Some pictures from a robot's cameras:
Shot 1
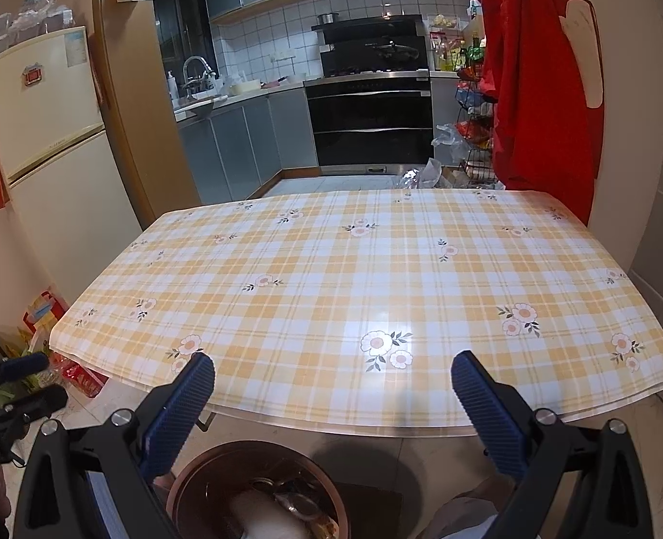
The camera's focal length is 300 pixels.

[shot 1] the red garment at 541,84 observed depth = 455 millimetres
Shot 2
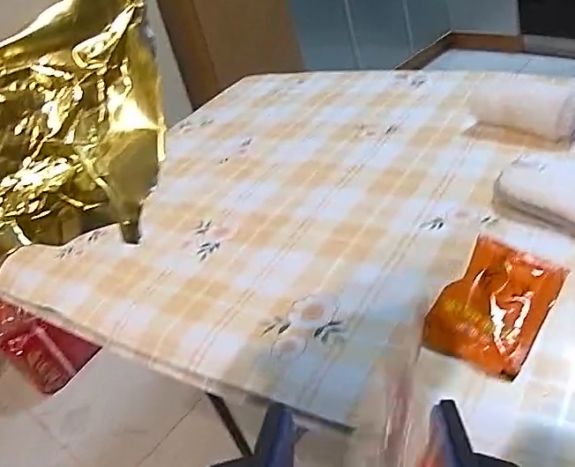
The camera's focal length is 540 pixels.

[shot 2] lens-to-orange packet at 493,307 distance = 355 millimetres
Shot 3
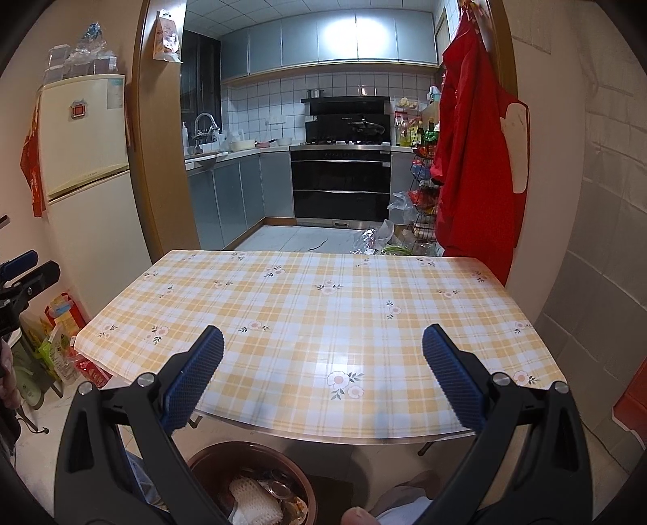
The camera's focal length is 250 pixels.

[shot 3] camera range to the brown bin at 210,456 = 334 millimetres
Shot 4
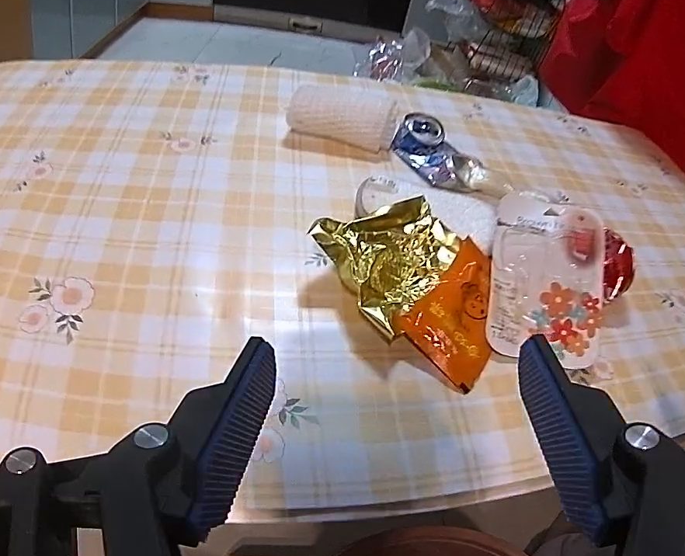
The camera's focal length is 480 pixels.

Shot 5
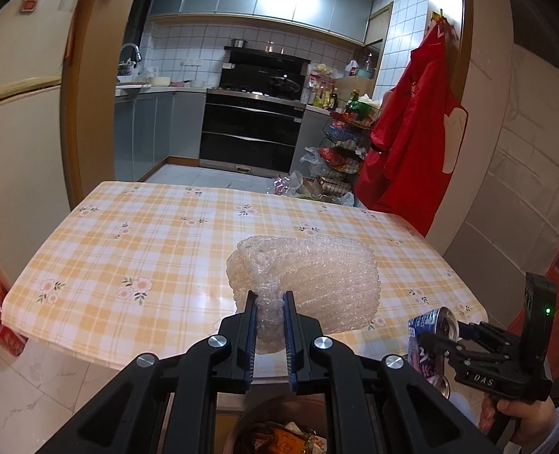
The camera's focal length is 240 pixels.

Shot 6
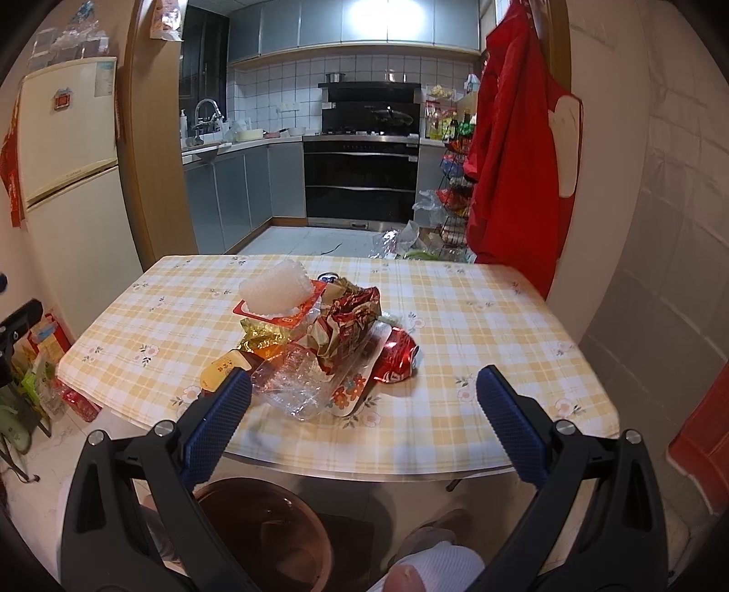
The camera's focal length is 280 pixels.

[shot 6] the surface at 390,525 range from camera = 568 millimetres
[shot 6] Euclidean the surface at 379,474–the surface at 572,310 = 898 millimetres
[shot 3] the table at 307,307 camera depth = 574 millimetres
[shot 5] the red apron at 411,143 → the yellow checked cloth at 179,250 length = 858 millimetres
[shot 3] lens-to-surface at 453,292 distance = 598 millimetres
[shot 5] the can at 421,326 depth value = 199 millimetres
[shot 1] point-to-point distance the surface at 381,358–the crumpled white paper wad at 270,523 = 302 millimetres
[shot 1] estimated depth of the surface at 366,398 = 295 millimetres
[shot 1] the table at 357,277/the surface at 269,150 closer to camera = the table at 357,277
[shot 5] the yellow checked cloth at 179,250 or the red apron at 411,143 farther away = the red apron
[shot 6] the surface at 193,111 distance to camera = 1567 millimetres
